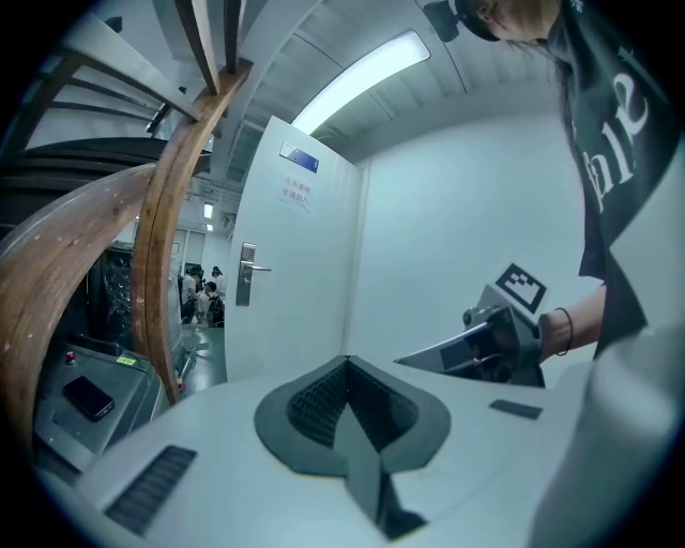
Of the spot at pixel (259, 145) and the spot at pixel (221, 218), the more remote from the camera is the spot at pixel (221, 218).
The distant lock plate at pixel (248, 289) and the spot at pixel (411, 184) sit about 129 cm from each other.
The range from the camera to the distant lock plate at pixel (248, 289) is 81 cm.
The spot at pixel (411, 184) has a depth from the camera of 105 cm.
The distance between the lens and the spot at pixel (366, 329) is 122 cm.
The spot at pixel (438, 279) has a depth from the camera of 91 cm.
